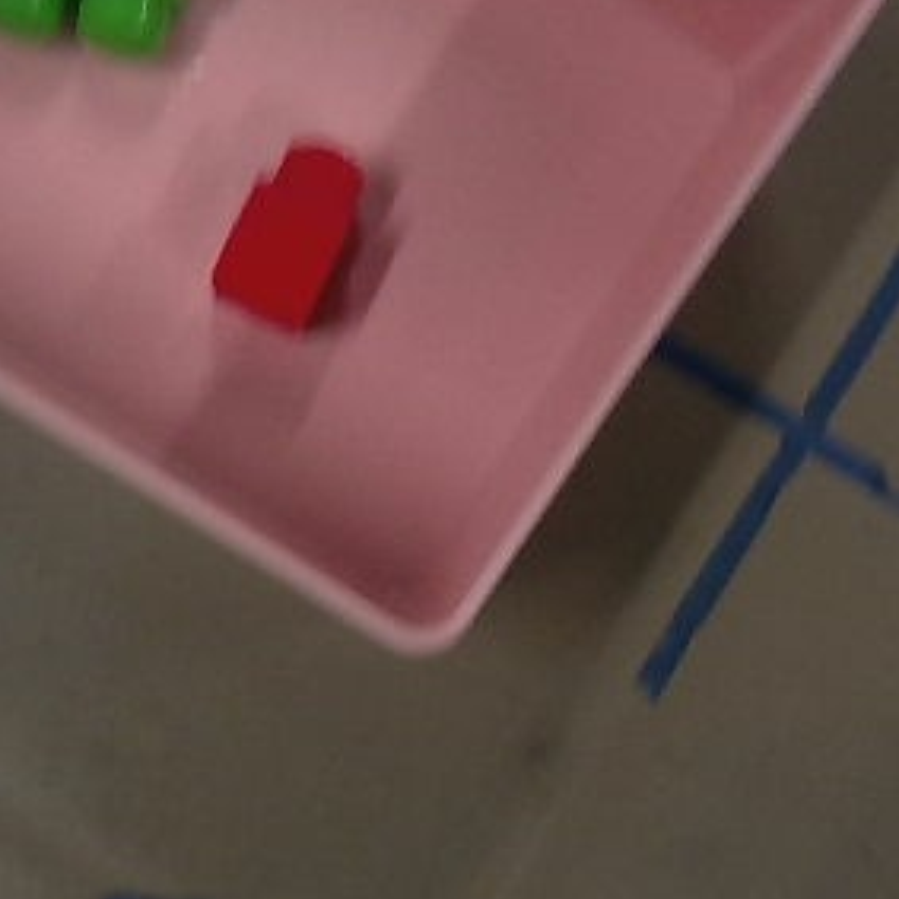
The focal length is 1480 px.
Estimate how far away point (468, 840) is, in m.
0.469
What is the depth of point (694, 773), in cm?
48.1
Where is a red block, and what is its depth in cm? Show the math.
Position in the image: (293, 227)
Endpoints: (257, 312), (329, 149)
Size in pixels = √((329 - 257)² + (312 - 149)²) = 178 px
True size ≈ 5.6 cm
Depth = focal length · true size / size in pixels = 1480 · 5.6 / 178 = 46.6 cm
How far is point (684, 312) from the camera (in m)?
0.495
